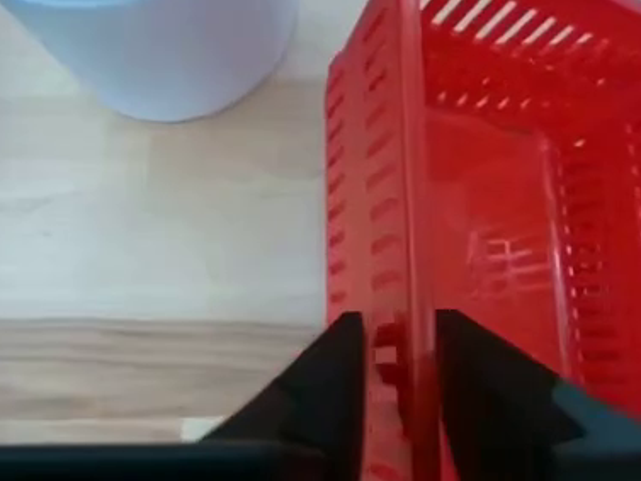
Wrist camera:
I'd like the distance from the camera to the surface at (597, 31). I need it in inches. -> 6.2
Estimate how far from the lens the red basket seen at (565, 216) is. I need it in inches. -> 7.8
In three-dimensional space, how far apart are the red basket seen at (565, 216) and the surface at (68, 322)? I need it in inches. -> 7.5
